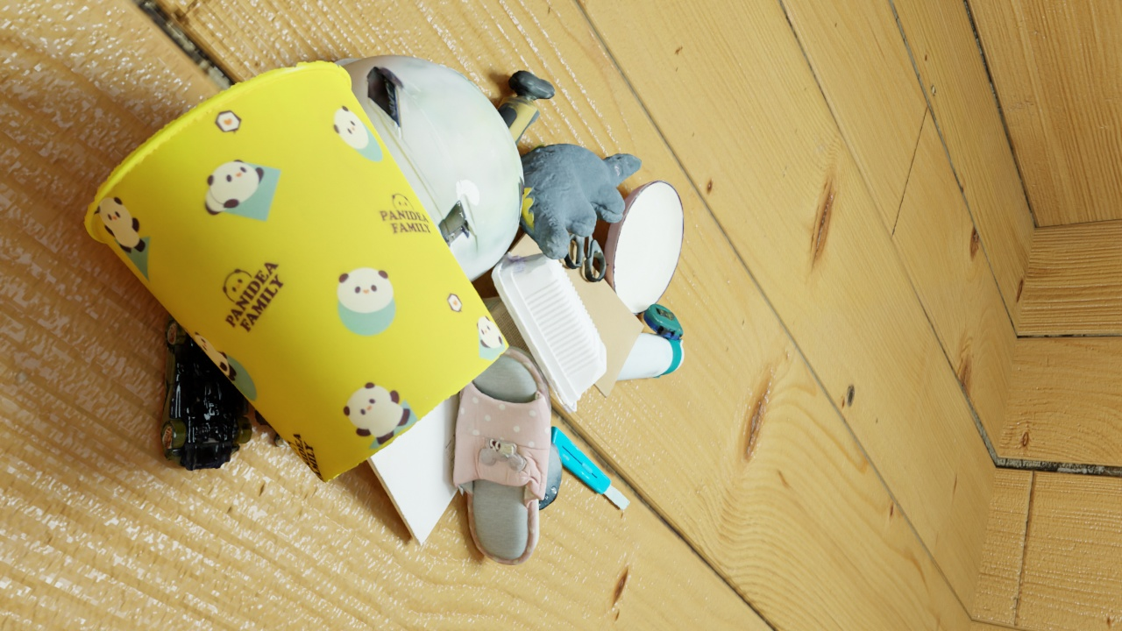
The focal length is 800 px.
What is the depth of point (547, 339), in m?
0.851
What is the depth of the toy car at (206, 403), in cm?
69.8
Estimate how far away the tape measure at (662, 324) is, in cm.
114.7
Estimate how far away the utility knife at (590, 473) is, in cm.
108.8
